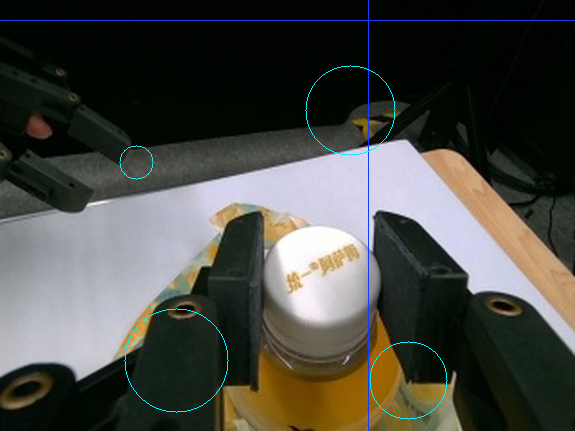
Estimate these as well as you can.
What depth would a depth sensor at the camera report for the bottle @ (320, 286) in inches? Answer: 3.5 inches
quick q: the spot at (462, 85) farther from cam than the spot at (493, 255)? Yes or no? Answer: yes
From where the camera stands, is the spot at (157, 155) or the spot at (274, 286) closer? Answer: the spot at (274, 286)
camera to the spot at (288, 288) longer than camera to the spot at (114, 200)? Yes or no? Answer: no
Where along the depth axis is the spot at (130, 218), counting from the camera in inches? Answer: 14.6 inches
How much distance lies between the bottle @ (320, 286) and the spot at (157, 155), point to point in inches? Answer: 49.9 inches
